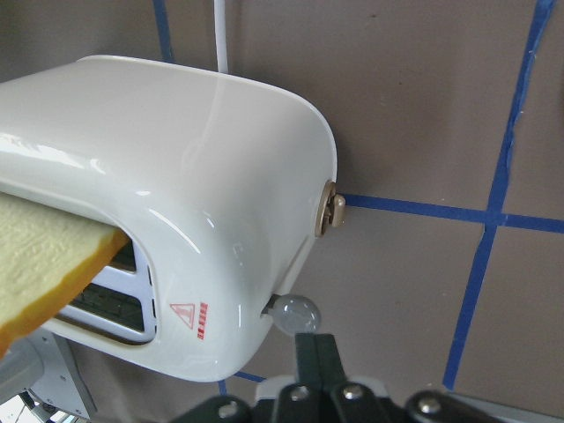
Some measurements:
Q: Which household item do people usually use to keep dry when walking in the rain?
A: An umbrella
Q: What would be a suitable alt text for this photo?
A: A glossy white toaster with a slice of bread above its slots, seen from a robot gripper's camera over a tiled surface.
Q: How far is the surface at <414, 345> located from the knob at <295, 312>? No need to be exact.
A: approx. 225mm
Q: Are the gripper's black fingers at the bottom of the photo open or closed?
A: The gripper's fingers look closed.
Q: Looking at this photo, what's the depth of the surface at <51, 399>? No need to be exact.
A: approx. 645mm
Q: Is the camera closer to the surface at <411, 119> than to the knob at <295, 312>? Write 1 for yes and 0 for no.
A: 0
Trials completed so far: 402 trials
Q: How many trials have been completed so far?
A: So far, 402 trials have been completed.
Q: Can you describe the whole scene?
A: A shiny white toaster sits on a brownish-grey surface divided by blue lines, with a slice of bread over its slots. A brass-coloured knob and a clear lever knob stick out from one end, and a red warning mark is printed near the slots. Part of a black gripper shows at the bottom edge.
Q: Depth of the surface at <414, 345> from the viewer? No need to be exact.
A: approx. 372mm
